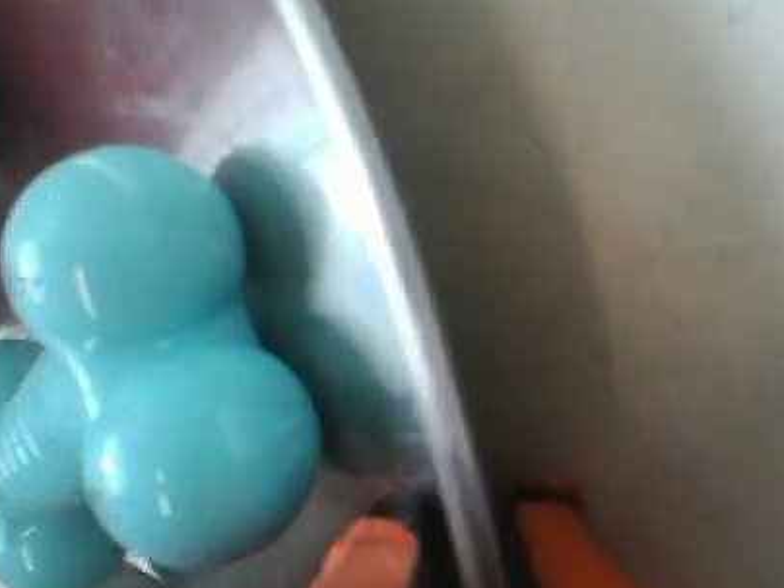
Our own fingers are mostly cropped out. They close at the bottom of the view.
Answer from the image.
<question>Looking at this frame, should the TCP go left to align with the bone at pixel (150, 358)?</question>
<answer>Yes.</answer>
